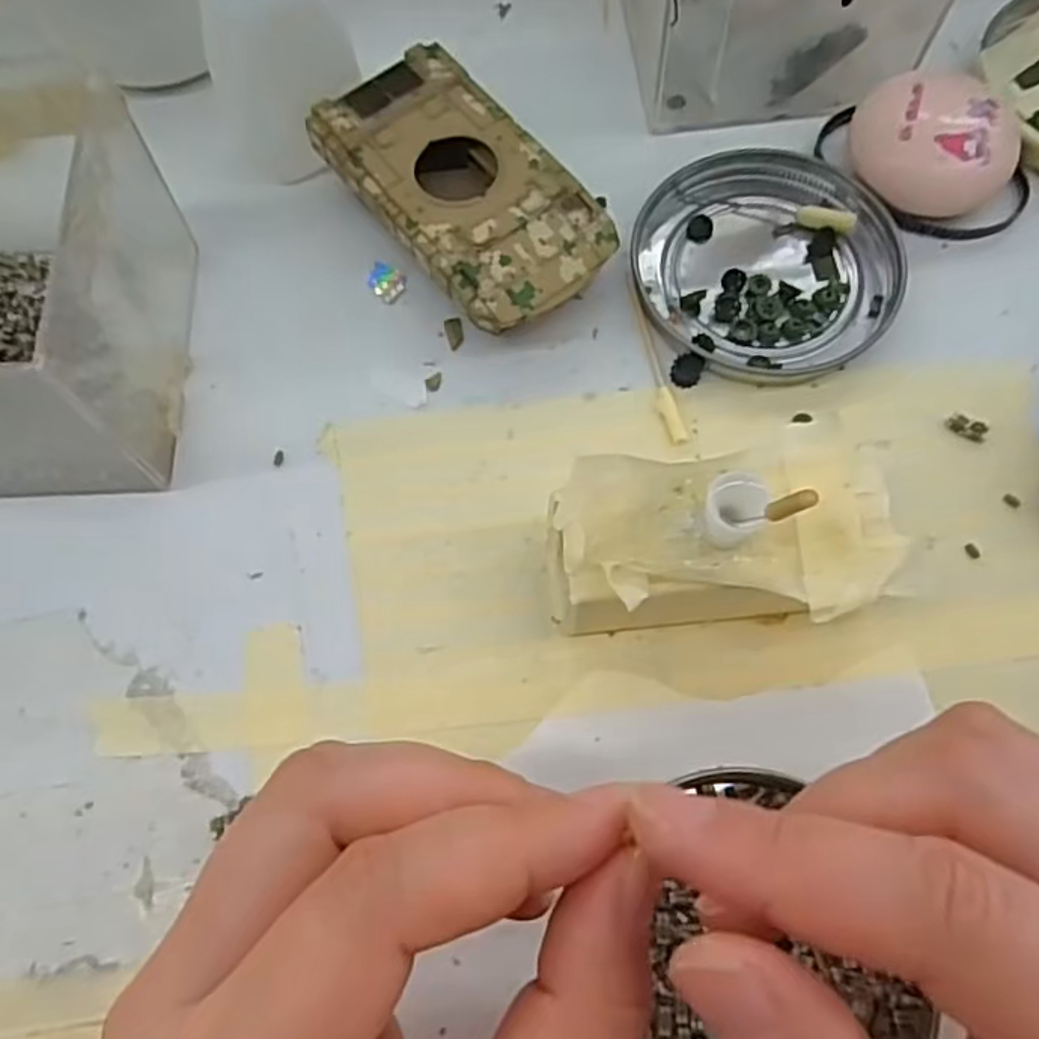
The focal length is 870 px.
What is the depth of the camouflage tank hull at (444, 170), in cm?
26.5
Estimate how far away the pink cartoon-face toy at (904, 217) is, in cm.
26.6
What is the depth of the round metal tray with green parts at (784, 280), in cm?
26.5
